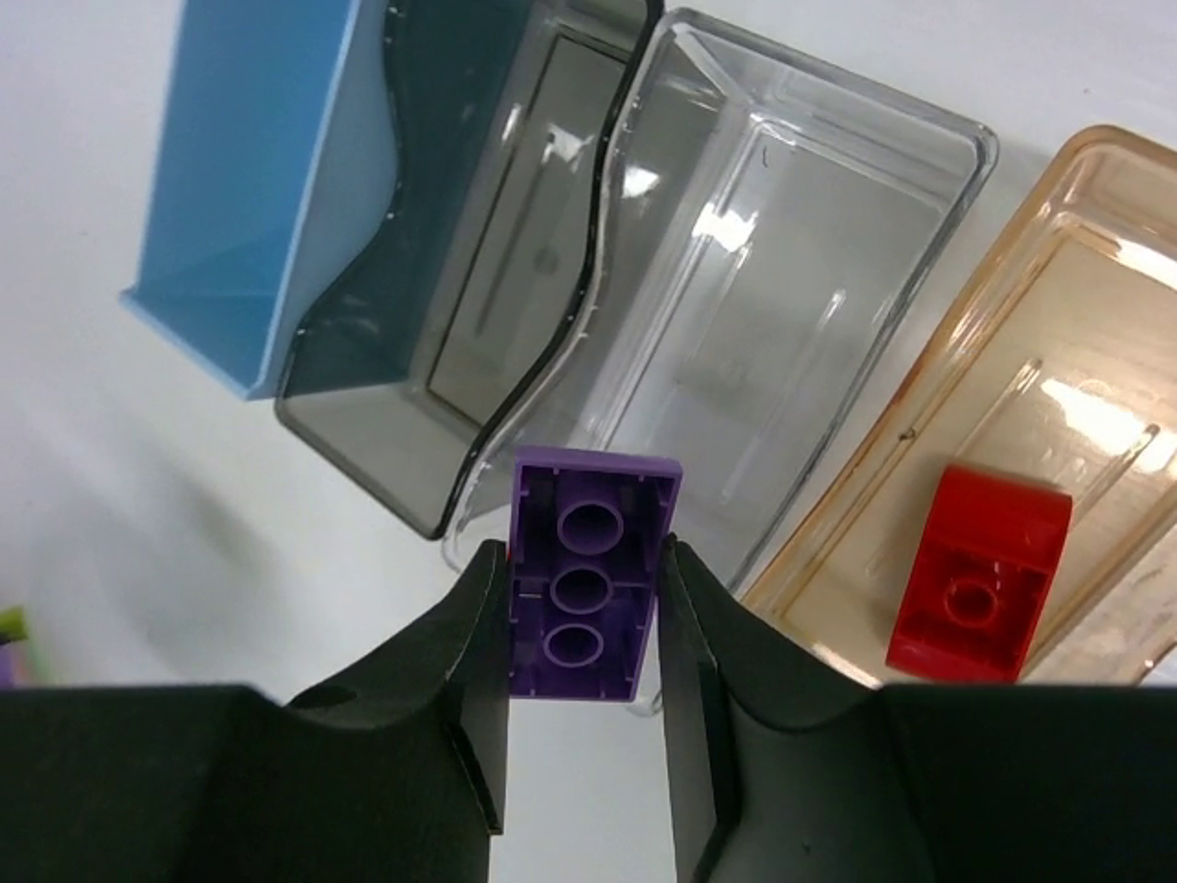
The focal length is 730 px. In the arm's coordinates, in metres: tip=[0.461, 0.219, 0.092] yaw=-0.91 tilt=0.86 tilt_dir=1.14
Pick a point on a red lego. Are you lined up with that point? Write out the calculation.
Red lego: at (995, 532)
Where the gripper would land if lowered straight down: (588, 555)
Error right in the image: about 0.076 m
Error up in the image: about -0.005 m (as if seen from straight overhead; perspective puts the point's pixel above the landing spot)
Image right, in the arm's axes = (cos(yaw), sin(yaw)) = (cos(-0.91), sin(-0.91)) = (0.614, -0.790)
Image up, in the arm's axes = (-sin(yaw), cos(yaw)) = (0.790, 0.614)
Move = error right * image right + error up * image up = 0.076 * (0.614, -0.790) + (-0.005) * (0.790, 0.614) = (0.043, -0.063) m
Target = tip + move = (0.461, 0.219) + (0.043, -0.063) = (0.504, 0.156) m
Length of the move = sqrt(0.043^2 + (-0.063)^2) = 0.076 m
Lined up (within 0.02 m)? 0.076 >= 0.02, so no
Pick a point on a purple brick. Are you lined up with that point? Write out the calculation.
Purple brick: at (591, 514)
Where the gripper would land if lowered straight down: (588, 555)
Error right in the image: about 0.000 m
Error up in the image: about 0.009 m
Image right, in the arm's axes = (cos(yaw), sin(yaw)) = (cos(-0.91), sin(-0.91)) = (0.614, -0.790)
Image up, in the arm's axes = (-sin(yaw), cos(yaw)) = (0.790, 0.614)
Move = error right * image right + error up * image up = 0.000 * (0.614, -0.790) + 0.009 * (0.790, 0.614) = (0.007, 0.006) m
Target = tip + move = (0.461, 0.219) + (0.007, 0.006) = (0.468, 0.225) m
Length of the move = sqrt(0.007^2 + 0.006^2) = 0.009 m
Lined up (within 0.02 m)? 0.009 < 0.02, so yes
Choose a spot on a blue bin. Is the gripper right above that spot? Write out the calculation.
Blue bin: at (276, 170)
Where the gripper would land if lowered straight down: (588, 555)
Error right in the image: about -0.177 m
Error up in the image: about 0.115 m
Image right, in the arm's axes = (cos(yaw), sin(yaw)) = (cos(-0.91), sin(-0.91)) = (0.614, -0.790)
Image up, in the arm's axes = (-sin(yaw), cos(yaw)) = (0.790, 0.614)
Move = error right * image right + error up * image up = -0.177 * (0.614, -0.790) + 0.115 * (0.790, 0.614) = (-0.018, 0.210) m
Target = tip + move = (0.461, 0.219) + (-0.018, 0.210) = (0.443, 0.429) m
Length of the move = sqrt((-0.018)^2 + 0.210^2) = 0.211 m
Lined up (within 0.02 m)? 0.211 >= 0.02, so no
